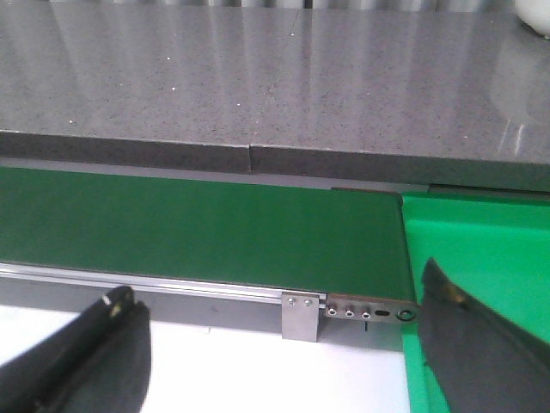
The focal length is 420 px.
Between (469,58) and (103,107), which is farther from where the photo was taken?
(469,58)

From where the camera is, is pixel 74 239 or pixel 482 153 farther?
pixel 482 153

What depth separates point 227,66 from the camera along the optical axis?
0.736m

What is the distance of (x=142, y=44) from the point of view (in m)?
0.833

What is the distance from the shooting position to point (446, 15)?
0.972 metres

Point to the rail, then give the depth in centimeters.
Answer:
[171,289], 39.2 centimeters

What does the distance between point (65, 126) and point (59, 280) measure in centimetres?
25.3

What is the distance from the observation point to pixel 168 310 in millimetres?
445

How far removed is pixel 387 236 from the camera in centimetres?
42.6

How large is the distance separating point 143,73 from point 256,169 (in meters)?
0.313

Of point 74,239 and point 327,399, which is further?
point 74,239

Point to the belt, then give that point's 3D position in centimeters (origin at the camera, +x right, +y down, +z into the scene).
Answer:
(198,228), at (-7.7, 3.3, 43.8)

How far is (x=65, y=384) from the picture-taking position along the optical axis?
77 mm

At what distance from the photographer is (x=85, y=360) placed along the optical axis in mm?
84

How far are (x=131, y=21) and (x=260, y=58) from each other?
379 mm

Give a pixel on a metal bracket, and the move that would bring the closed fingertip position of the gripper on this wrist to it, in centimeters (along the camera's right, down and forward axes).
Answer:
(302, 316), offset (2.4, 7.8, 27.2)

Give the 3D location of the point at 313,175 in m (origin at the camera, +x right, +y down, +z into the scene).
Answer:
(0.052, -0.027, 0.534)

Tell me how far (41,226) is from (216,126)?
0.240 metres

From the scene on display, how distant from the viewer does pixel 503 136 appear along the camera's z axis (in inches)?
20.72

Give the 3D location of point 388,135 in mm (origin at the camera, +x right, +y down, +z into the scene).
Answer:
(146, -77, 534)
